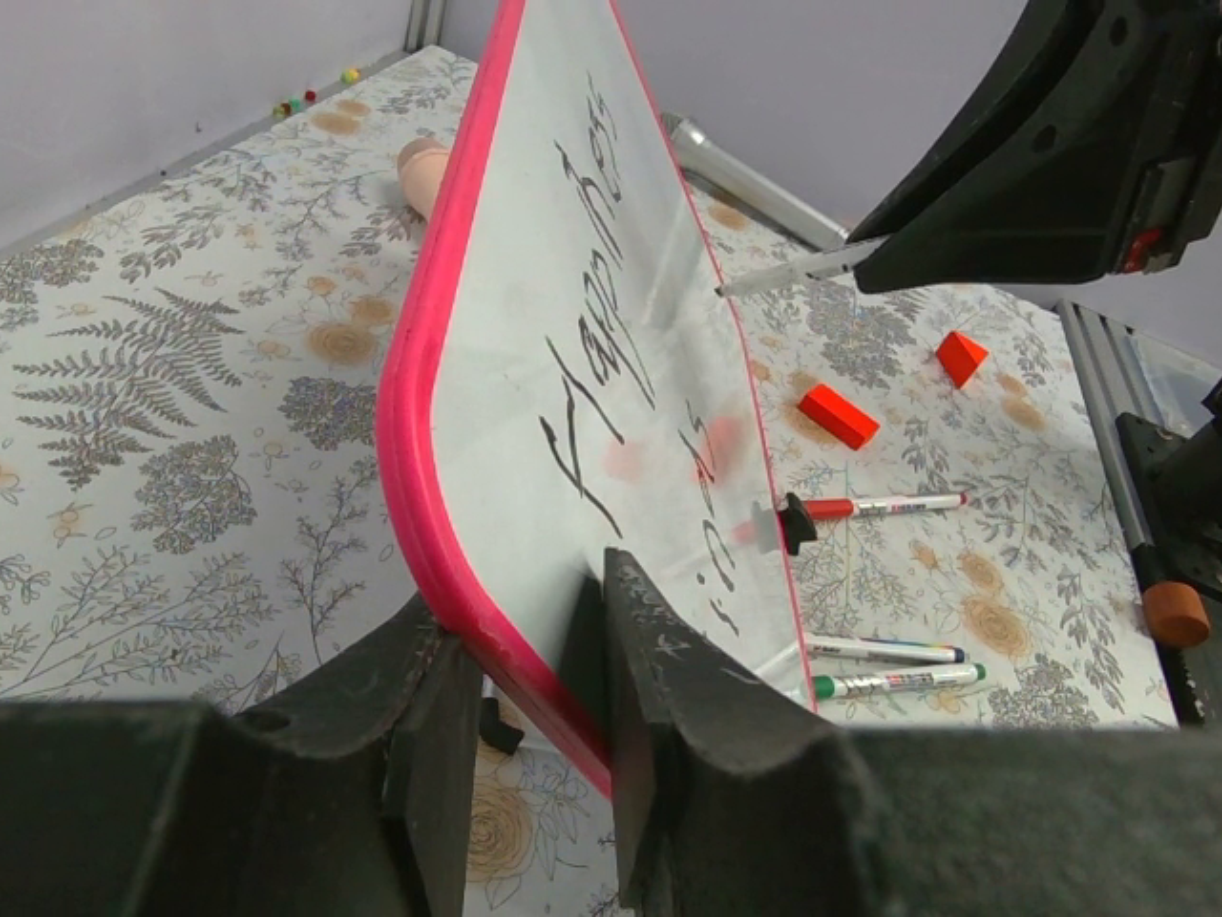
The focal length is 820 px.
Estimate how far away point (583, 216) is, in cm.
22.2
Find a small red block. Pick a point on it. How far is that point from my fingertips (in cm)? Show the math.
Where the fingertips would meet: at (539, 571), depth ≈ 14.9 cm
Small red block: at (831, 411), depth ≈ 55.7 cm
Forward = object depth - fingertip depth = 55.7 - 14.9 = 40.8 cm
Right of the fingertips ≈ 19.2 cm
Down from the fingertips ≈ -5.7 cm
Distance = √(forward² + right² + down²) = √(40.8² + 19.2² + (-5.7)²) = 45.5 cm
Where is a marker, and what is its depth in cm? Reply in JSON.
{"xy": [938, 677], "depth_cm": 41.7}
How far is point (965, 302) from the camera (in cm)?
77.8
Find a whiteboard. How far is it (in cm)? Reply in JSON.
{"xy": [573, 444], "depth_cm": 16.1}
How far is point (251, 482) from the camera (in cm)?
39.1
